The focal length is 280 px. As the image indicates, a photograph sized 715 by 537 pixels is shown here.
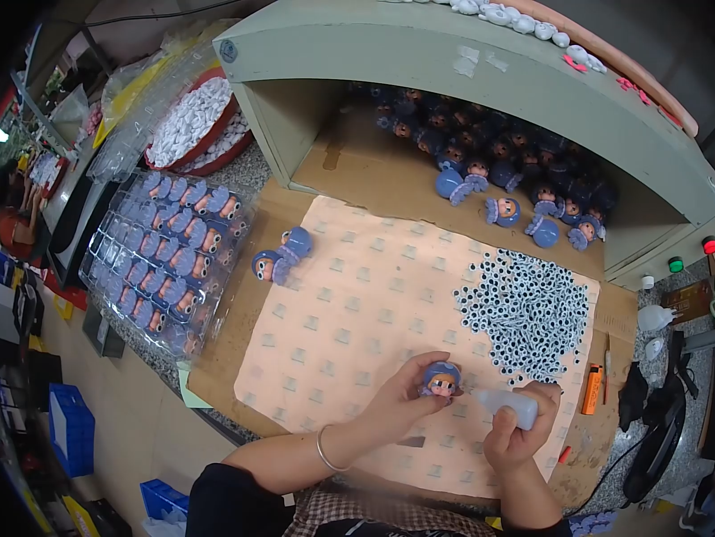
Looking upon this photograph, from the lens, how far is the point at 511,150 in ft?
1.233

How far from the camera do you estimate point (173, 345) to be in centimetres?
30.6

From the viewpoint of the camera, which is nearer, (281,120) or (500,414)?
(500,414)

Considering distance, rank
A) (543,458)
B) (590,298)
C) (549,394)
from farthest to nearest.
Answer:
(590,298)
(543,458)
(549,394)

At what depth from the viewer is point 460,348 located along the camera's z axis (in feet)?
1.073

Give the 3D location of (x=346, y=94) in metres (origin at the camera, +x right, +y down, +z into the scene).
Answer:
(-0.029, -0.347, 0.470)

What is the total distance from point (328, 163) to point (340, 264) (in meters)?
0.169

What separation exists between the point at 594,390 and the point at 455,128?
47.8cm

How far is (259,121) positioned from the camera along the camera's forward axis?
0.286 metres

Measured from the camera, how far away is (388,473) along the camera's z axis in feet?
0.907

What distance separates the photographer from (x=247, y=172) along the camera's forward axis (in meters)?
0.454

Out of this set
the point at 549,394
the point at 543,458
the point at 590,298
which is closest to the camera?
the point at 549,394

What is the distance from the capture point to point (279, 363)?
33.7 cm

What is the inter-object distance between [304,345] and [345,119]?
390 mm

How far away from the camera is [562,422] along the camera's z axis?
268mm

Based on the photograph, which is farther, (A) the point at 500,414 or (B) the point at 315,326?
(B) the point at 315,326

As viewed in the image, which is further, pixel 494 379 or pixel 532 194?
pixel 532 194

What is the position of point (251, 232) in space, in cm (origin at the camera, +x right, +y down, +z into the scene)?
(-16.5, -5.6, 40.2)

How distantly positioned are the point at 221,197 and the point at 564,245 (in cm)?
49.9

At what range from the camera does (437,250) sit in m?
0.369

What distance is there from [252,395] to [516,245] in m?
0.430

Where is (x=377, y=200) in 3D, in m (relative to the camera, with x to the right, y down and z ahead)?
(0.028, -0.099, 0.394)

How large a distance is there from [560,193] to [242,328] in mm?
529
